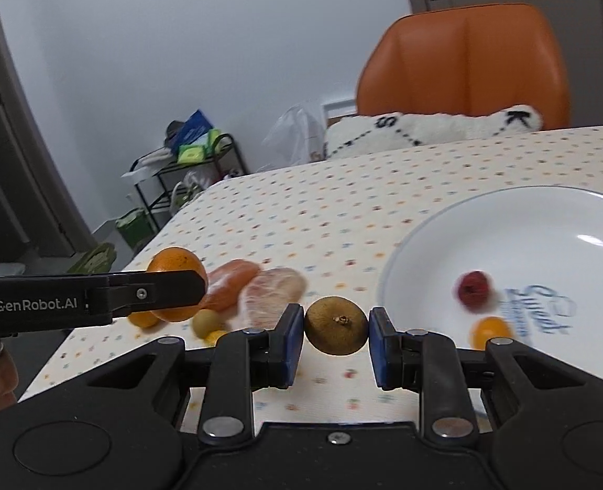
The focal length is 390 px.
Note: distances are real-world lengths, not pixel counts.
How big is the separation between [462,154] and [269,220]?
0.252 m

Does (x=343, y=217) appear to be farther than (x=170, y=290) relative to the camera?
Yes

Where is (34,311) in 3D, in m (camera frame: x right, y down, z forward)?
(-0.099, 0.025, 0.119)

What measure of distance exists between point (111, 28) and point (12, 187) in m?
1.620

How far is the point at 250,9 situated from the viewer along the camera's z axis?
1570 millimetres

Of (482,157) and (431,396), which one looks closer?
(431,396)

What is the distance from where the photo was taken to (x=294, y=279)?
1.095ft

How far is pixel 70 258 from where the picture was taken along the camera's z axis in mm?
2692

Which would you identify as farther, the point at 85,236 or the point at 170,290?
the point at 85,236

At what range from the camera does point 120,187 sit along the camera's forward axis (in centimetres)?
249.3

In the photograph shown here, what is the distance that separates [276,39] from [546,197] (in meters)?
1.669

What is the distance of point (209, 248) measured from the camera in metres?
0.453

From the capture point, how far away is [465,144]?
46.7 cm

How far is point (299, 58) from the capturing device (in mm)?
1655

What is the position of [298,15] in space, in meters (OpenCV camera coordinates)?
(-0.034, -1.016, 1.532)

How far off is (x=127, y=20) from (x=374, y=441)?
7.649 feet

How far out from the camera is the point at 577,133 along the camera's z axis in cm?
39.9

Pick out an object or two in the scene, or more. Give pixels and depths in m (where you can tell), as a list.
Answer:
- small brown round fruit [336,324]: 0.132 m
- red fruit [474,289]: 0.235 m
- small orange fruit [490,329]
- small green fruit [207,320]: 0.309 m
